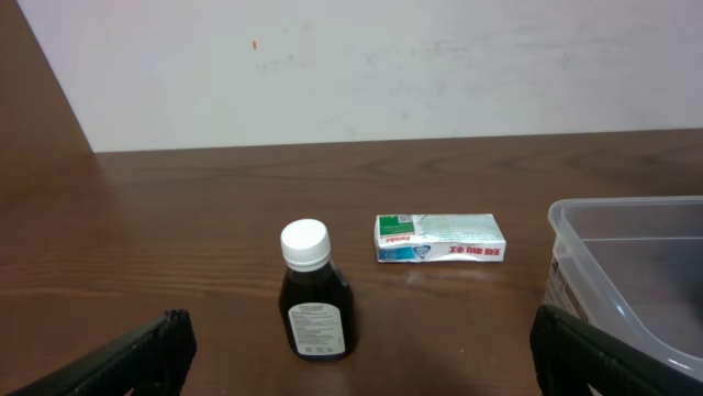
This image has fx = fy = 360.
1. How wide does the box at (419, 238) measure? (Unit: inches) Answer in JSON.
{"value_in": 1.8}
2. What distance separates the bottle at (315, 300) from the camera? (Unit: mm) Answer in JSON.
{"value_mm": 233}
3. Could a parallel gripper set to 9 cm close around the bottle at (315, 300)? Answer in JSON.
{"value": true}
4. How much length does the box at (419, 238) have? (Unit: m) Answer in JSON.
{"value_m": 0.119}
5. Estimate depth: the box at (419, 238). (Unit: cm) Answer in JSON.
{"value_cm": 33.5}
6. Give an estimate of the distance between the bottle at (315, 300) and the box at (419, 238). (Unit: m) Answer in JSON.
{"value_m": 0.136}
